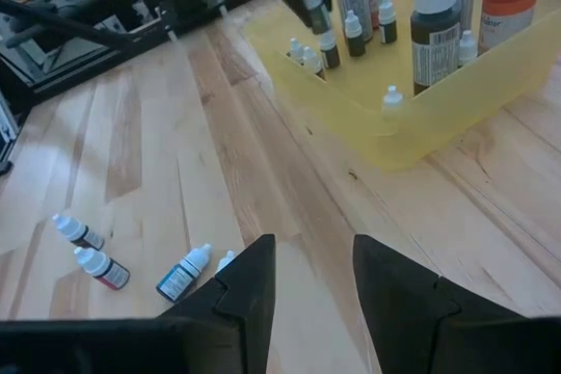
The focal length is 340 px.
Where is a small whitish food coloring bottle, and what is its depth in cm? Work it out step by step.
Location: (100, 265)
Edges: (74, 249), (125, 283)
Apparent size = sqrt((125 - 74)^2 + (283 - 249)^2) = 61 px
Actual size ≈ 4.7 cm
Depth = focal length * actual size / apparent size = 340 * 4.7 / 61 = 26.2 cm
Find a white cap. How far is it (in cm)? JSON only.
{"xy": [466, 42], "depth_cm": 26.4}
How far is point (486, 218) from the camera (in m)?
0.215
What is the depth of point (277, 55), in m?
0.329
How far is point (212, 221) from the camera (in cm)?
29.1
